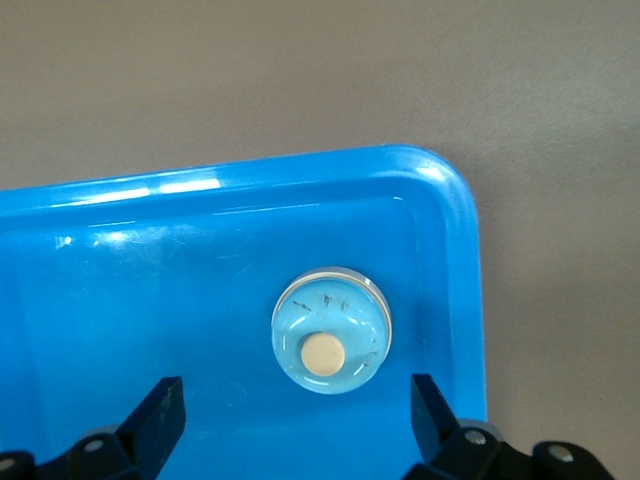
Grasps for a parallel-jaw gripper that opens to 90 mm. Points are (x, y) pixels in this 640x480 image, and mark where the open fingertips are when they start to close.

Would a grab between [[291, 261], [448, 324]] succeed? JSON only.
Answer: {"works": false, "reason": "slips"}

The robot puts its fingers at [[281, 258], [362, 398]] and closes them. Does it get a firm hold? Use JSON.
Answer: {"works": true}

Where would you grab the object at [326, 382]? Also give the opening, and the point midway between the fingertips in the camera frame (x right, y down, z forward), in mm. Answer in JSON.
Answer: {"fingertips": [[257, 295], [411, 350]], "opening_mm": 86, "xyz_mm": [6, 43, 203]}

